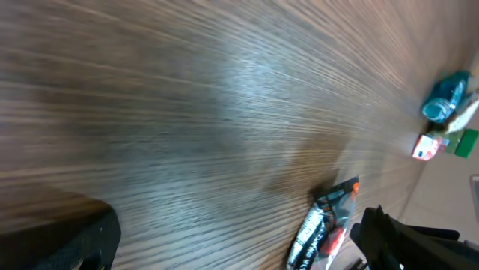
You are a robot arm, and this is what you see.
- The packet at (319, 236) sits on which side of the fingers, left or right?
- right
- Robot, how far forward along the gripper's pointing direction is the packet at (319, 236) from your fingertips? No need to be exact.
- 9 cm
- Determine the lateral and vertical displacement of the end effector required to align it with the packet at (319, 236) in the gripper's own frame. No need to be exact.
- 7 cm right / 11 cm down
